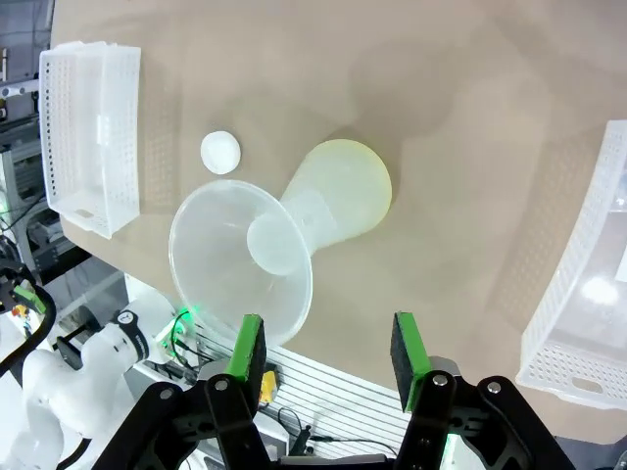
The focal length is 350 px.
Between pixel (125, 70) and pixel (174, 320), what's the distance?
[a] 124.7 centimetres [b] 38.7 centimetres [c] 84.4 centimetres [d] 57.1 centimetres
Answer: [d] 57.1 centimetres
Say the depth of pixel (403, 120).
[a] 33.2 centimetres [b] 65.3 centimetres [c] 8.6 centimetres [d] 16.9 centimetres
Answer: [a] 33.2 centimetres
I'd like to know the distance between pixel (403, 120) and pixel (241, 152).
[a] 13.4 centimetres [b] 19.6 centimetres
Answer: [b] 19.6 centimetres
Which one is deeper in the image, pixel (550, 97) or pixel (241, 152)?
[a] pixel (241, 152) [b] pixel (550, 97)
Answer: [a] pixel (241, 152)
Distance between pixel (341, 122) and pixel (38, 185) please
[a] 98.5 centimetres [b] 213.2 centimetres [c] 461.7 centimetres [d] 45.5 centimetres
Answer: [b] 213.2 centimetres
camera to pixel (38, 185) distance pls
[a] 377.5 centimetres [b] 249.4 centimetres [c] 164.8 centimetres [d] 108.9 centimetres
Answer: [c] 164.8 centimetres
